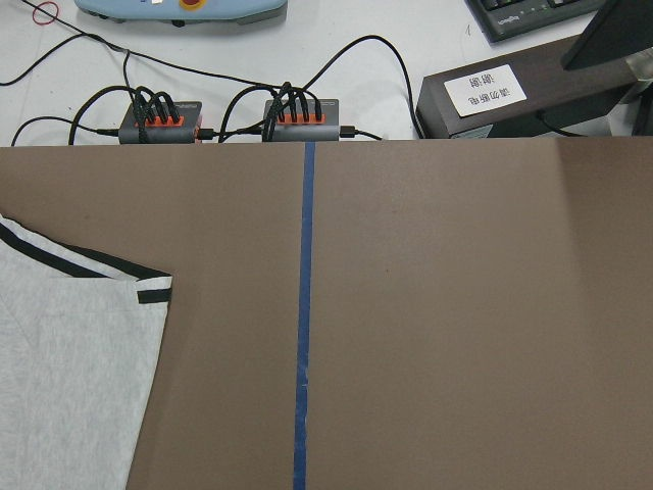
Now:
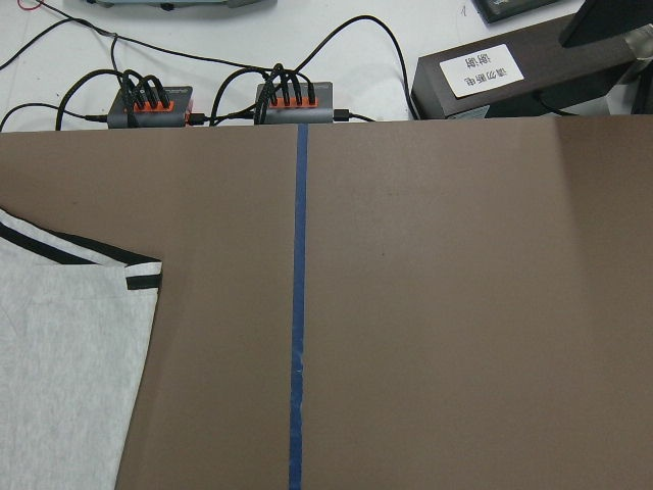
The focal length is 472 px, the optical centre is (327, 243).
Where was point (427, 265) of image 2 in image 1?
[430, 282]
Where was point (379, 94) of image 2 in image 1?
[384, 111]
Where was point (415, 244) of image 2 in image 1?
[419, 261]
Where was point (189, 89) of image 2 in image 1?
[198, 104]
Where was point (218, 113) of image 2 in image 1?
[227, 129]
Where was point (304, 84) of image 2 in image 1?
[311, 100]
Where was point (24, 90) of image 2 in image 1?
[38, 103]
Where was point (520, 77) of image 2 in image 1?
[523, 97]
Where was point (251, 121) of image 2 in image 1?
[259, 137]
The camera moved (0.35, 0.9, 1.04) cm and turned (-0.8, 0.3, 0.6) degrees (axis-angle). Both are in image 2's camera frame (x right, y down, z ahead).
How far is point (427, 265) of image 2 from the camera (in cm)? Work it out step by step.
Same point in image 1: (430, 282)
Lens distortion: small
Without the rotation = (430, 282) rotated by (0.8, -0.3, -0.6) degrees = (428, 274)
Shift in y = 274 − 265 = 9 px, too small to triangulate
Depth ≈ 41.9 cm
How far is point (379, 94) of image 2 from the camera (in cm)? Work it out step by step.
Same point in image 1: (384, 111)
Lens distortion: small
Without the rotation = (384, 111) rotated by (0.8, -0.3, -0.6) degrees = (380, 103)
Shift in y = 103 − 94 = 9 px, too small to triangulate
Depth ≈ 59.5 cm
